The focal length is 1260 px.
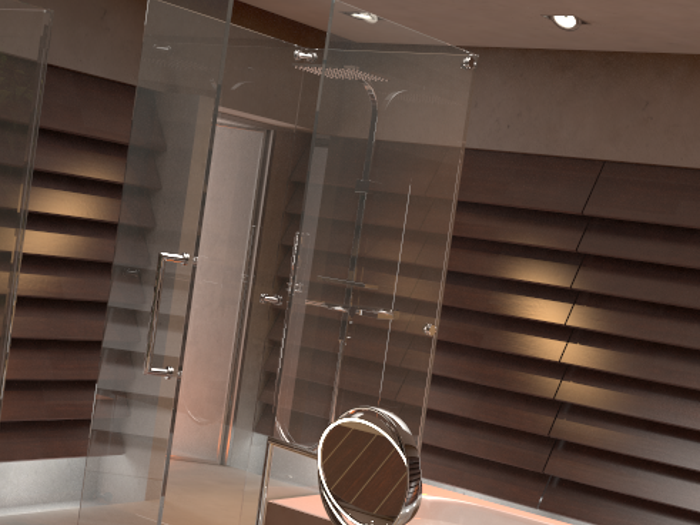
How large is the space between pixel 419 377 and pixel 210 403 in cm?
95

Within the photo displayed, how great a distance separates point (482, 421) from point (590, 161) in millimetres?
1485

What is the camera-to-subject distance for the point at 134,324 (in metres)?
4.50

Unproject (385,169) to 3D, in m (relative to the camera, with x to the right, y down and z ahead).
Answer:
(0.13, -0.34, 4.59)

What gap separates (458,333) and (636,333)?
3.44ft

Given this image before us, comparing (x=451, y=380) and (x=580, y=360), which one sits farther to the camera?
(x=451, y=380)

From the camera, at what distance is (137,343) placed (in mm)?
4451

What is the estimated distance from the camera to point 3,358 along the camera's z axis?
9.11ft

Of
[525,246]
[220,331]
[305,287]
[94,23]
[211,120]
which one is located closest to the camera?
[211,120]

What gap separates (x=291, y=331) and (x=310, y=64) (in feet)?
3.96

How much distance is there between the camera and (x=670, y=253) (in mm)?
6034

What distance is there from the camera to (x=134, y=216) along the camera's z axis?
4.65 meters

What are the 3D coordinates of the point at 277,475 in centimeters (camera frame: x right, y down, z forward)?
(-25, 73, 433)

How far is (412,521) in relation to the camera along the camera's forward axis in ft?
15.3

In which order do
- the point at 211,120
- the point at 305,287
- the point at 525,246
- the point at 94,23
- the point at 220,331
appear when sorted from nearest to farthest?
the point at 211,120, the point at 305,287, the point at 220,331, the point at 94,23, the point at 525,246

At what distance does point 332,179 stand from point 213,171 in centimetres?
94

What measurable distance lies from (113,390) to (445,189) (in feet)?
4.80

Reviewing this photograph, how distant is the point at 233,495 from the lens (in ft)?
18.0

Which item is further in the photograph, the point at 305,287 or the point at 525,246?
the point at 525,246

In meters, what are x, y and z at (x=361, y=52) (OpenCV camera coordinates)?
(0.04, -0.73, 4.41)

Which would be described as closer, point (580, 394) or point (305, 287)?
point (305, 287)

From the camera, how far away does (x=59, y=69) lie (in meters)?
5.97

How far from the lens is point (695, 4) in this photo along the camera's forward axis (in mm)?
4829
